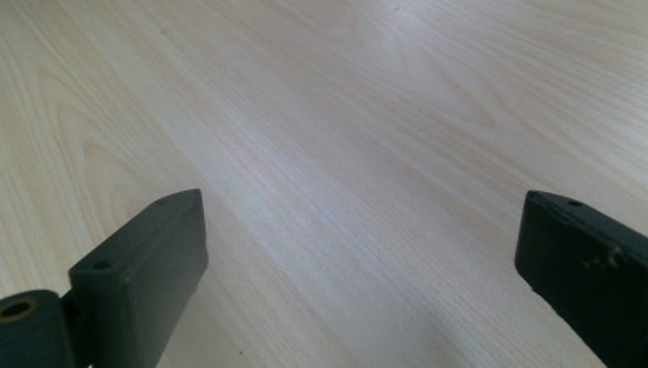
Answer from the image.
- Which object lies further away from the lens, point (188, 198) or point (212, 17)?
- point (212, 17)
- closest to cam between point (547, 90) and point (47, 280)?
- point (47, 280)
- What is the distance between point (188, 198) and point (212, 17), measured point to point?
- 20.2 cm
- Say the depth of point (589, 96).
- 19.2 cm
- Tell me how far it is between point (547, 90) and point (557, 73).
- 1.6 cm
